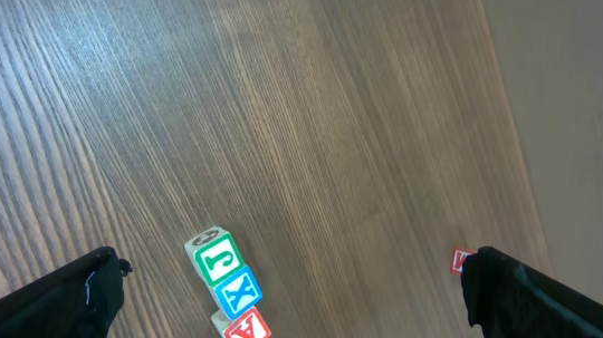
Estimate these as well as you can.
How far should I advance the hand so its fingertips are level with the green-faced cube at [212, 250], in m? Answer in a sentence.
Only counting the approach direction, the green-faced cube at [212, 250] is forward of the fingertip plane by 0.125 meters.
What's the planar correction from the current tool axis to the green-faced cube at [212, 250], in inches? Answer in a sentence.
The in-plane displacement from the gripper axis to the green-faced cube at [212, 250] amounts to 2.4 inches to the left and 4.4 inches down.
